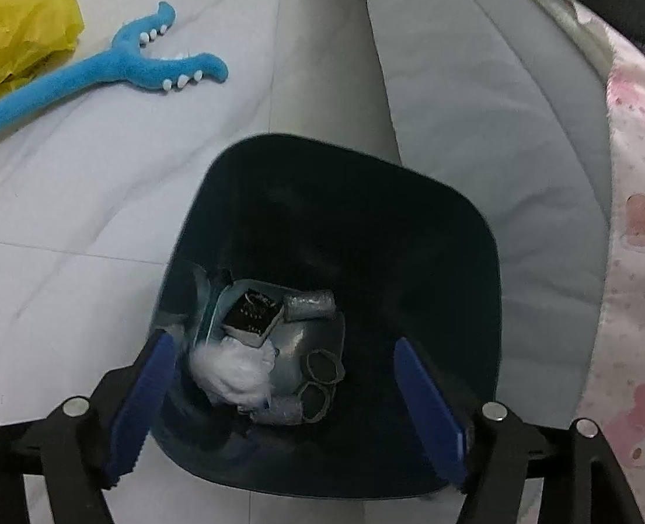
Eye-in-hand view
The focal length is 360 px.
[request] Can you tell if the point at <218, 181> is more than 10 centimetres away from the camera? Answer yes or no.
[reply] Yes
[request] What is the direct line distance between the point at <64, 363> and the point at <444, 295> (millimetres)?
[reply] Around 453 millimetres.
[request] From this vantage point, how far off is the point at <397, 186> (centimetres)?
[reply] Close to 26.8 centimetres.
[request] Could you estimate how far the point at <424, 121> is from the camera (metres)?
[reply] It's 0.349 metres away.
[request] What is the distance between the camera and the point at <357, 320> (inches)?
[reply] 18.4 inches or so.
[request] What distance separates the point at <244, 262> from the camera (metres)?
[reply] The depth is 0.420 metres.
